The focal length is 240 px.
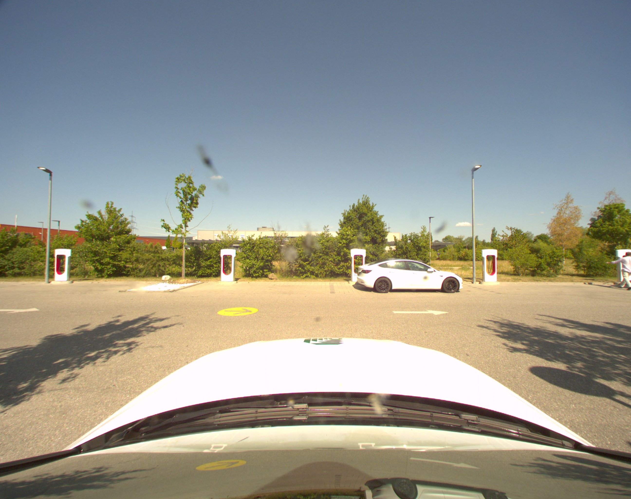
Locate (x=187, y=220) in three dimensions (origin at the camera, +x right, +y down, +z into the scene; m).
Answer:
(-7.31, -1.50, 13.02)

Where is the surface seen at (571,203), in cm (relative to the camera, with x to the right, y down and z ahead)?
(3318, -585, 3117)

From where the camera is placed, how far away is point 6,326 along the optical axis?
487 centimetres

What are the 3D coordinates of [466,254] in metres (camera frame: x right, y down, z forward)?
(21.87, 0.86, 35.33)

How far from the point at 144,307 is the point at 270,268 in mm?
8880

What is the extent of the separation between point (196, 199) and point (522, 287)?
56.3 feet

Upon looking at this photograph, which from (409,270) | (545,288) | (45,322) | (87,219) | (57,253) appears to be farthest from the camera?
(87,219)

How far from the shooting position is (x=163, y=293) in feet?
32.0

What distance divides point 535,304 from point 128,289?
52.7 ft

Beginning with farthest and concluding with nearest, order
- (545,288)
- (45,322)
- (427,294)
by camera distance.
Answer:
(545,288) > (427,294) > (45,322)

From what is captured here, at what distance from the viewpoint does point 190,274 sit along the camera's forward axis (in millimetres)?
16277

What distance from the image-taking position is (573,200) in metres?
31.0

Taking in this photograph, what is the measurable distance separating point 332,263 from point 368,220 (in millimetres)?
4514

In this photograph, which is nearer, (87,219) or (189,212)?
(189,212)

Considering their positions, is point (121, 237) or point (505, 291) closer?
point (505, 291)

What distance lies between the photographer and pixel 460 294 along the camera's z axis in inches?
369

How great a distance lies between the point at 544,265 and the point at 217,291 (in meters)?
18.5

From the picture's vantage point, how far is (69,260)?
607 inches

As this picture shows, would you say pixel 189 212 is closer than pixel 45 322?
No

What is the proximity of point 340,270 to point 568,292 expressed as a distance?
33.9ft

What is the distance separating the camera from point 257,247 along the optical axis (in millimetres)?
14860

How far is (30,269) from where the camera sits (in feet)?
51.2

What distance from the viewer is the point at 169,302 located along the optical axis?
7.65m
